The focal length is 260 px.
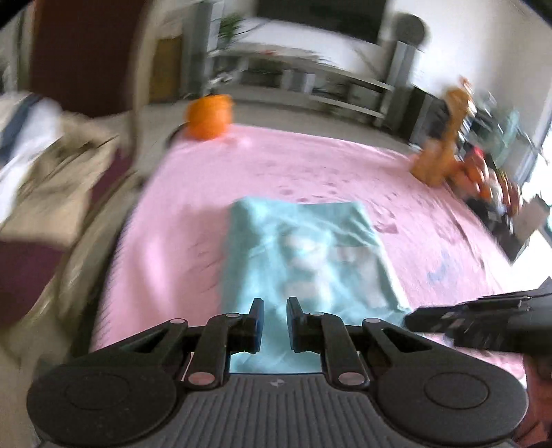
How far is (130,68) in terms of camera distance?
31.6cm

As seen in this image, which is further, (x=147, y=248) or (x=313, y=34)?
(x=313, y=34)

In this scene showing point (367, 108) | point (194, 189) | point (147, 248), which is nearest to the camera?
point (147, 248)

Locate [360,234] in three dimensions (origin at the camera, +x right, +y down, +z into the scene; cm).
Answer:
(11.1, -1.2, 33.5)

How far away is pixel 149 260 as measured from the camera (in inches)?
9.91

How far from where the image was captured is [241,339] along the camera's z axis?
0.09m

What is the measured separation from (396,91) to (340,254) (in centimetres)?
242.6

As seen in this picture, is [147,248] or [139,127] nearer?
[147,248]

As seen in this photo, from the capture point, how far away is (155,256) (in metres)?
0.26

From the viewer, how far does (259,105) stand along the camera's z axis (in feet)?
6.97

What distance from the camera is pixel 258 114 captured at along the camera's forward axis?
189.9 centimetres

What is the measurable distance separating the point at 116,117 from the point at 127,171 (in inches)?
5.08

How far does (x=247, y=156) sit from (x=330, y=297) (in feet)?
1.07

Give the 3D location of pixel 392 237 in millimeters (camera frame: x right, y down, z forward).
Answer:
(172, -9, 358)

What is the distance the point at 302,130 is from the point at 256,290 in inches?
71.12

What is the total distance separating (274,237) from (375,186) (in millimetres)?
288

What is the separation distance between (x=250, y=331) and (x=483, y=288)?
41.1cm

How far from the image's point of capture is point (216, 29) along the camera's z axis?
1.56m

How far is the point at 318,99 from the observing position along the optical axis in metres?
2.01

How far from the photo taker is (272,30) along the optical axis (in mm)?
1682

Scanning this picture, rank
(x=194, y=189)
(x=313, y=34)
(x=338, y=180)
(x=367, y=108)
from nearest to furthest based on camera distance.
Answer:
1. (x=194, y=189)
2. (x=338, y=180)
3. (x=313, y=34)
4. (x=367, y=108)

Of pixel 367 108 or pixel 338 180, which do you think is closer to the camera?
pixel 338 180

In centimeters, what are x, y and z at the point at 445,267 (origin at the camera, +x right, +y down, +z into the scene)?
(25.8, 3.8, 33.3)
